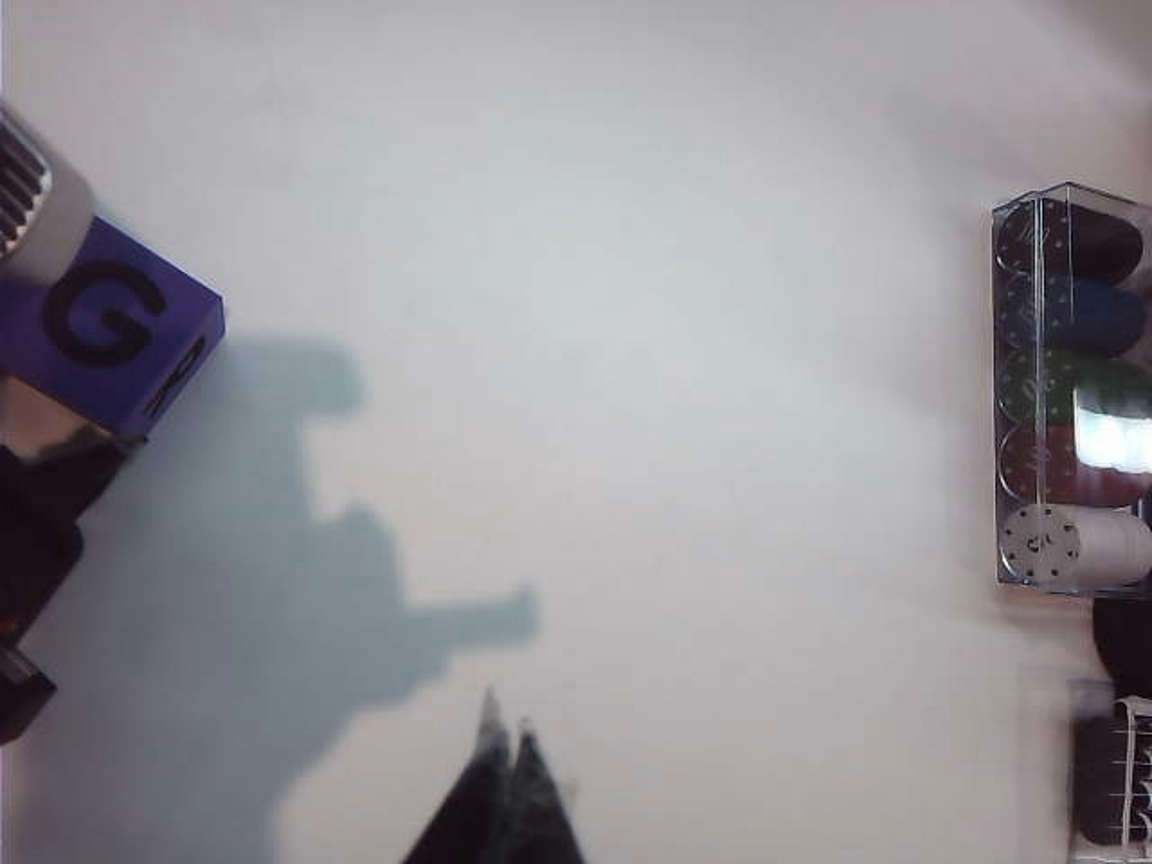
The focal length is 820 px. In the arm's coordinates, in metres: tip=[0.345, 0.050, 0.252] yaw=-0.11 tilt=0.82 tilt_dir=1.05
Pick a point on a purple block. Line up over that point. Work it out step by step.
Purple block: at (114, 341)
Where the gripper would land: (326, 632)
Offset right in the picture: about -0.071 m
Offset up in the picture: about 0.086 m
Picture right, in the arm's axes = (cos(yaw), sin(yaw)) = (cos(-0.11), sin(-0.11)) = (0.994, -0.110)
Picture up, in the arm's axes = (-sin(yaw), cos(yaw)) = (0.110, 0.994)
Move = offset right * picture right + offset up * picture up = -0.071 * (0.994, -0.110) + 0.086 * (0.110, 0.994) = (-0.061, 0.093) m
New position = tip + move = (0.345, 0.050) + (-0.061, 0.093) = (0.284, 0.143) m
Distance to move = sqrt((-0.061)^2 + 0.093^2) = 0.111 m
Lined up to begin with (within 0.02 m)? 0.111 >= 0.02, so no
